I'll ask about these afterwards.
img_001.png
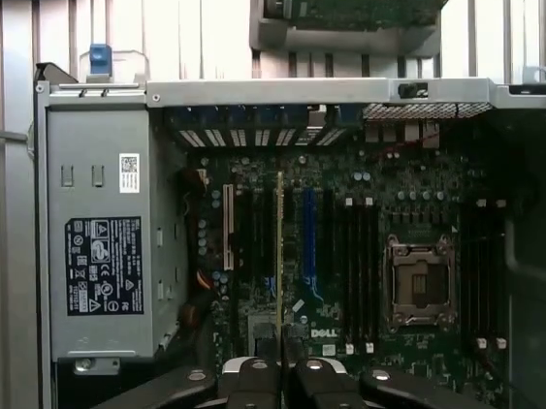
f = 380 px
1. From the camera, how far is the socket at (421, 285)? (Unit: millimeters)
401 millimetres or so.
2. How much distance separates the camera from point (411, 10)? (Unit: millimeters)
It's about 357 millimetres away.
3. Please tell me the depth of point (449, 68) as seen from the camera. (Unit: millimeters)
Roughly 425 millimetres.
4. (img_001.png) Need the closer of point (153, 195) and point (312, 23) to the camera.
It looks like point (153, 195) is nearer.
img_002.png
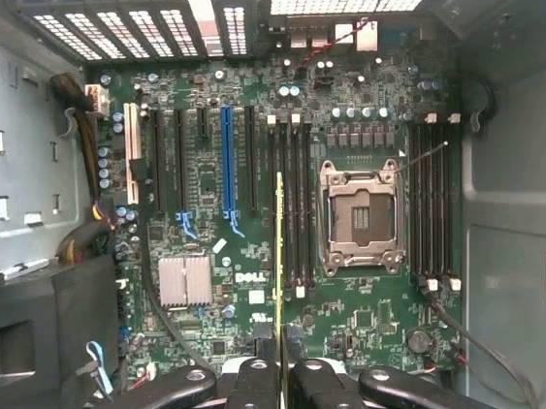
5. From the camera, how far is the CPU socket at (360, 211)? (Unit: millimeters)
I'd estimate 342 millimetres.
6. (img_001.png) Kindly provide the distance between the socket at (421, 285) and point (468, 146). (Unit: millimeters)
That's roughly 154 millimetres.
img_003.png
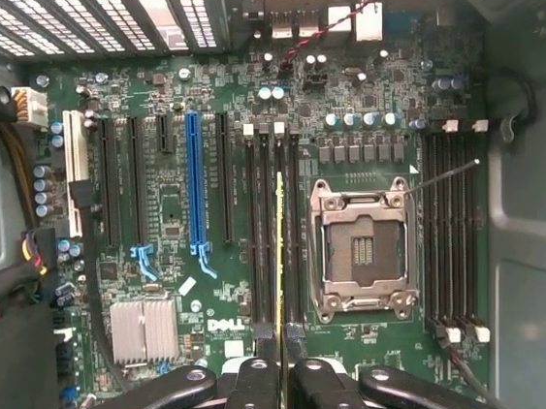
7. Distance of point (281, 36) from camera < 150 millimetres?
Nope
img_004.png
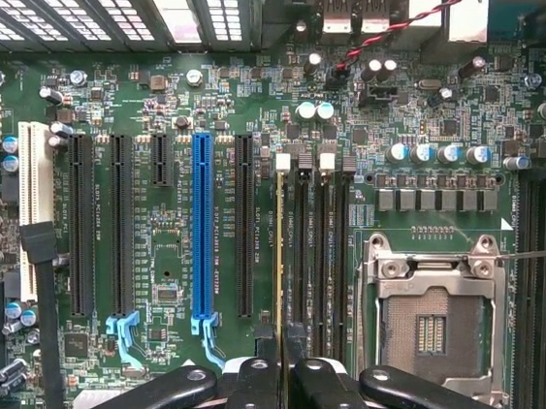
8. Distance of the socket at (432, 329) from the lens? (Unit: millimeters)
I'd estimate 196 millimetres.
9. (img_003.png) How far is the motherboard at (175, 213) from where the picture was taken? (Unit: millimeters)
That's 270 millimetres.
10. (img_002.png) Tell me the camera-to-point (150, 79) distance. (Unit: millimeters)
It's about 330 millimetres away.
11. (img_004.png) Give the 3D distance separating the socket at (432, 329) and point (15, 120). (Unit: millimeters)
It comes to 237 millimetres.
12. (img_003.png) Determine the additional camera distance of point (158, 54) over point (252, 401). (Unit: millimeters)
Point (158, 54) is farther by 177 millimetres.
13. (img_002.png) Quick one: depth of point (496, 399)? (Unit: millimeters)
308 millimetres or so.
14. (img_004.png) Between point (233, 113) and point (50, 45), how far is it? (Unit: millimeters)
approx 94 millimetres
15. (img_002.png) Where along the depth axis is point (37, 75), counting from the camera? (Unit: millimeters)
254 millimetres, roughly.
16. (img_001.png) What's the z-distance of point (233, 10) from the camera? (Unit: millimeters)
Maybe 413 millimetres.
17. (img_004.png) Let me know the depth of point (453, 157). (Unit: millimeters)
The camera is 189 millimetres from point (453, 157).
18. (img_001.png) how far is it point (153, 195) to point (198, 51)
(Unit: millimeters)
That's roughly 221 millimetres.
